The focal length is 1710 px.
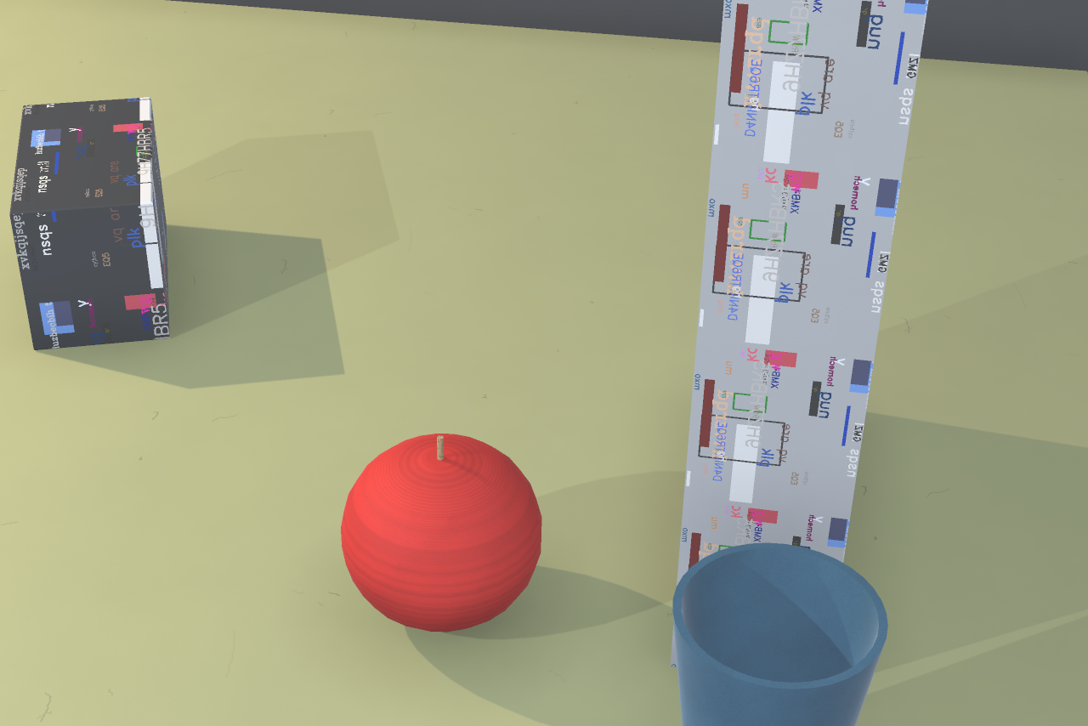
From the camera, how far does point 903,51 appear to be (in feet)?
1.72

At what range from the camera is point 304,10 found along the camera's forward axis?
1223mm

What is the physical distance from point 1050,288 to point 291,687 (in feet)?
1.58

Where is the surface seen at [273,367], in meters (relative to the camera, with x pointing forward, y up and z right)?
(0.850, -0.002, -0.134)

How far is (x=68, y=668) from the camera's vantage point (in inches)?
26.55

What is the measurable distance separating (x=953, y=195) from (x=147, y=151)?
1.526ft

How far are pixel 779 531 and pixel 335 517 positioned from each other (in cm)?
21.6

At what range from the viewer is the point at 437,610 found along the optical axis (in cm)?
66.0

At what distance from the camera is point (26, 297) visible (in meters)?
0.84

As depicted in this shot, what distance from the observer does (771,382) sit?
59.8 cm

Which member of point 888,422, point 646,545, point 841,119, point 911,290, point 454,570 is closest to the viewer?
point 841,119

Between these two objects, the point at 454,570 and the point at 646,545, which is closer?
the point at 454,570

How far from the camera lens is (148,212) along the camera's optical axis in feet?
2.72

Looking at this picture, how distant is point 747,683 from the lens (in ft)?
1.81

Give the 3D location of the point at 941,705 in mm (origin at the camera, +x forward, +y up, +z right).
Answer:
(666, -133, 154)

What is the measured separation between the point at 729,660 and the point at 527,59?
627 millimetres

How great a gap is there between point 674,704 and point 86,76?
66.2cm

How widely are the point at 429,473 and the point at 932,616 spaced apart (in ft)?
0.72

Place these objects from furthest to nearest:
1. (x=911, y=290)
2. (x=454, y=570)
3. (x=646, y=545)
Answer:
(x=911, y=290) → (x=646, y=545) → (x=454, y=570)

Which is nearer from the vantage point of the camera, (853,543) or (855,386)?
(855,386)

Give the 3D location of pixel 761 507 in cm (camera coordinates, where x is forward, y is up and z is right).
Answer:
(62.9, -5.3, 8.0)

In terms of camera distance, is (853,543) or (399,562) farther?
(853,543)

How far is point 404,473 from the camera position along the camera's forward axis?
664 millimetres
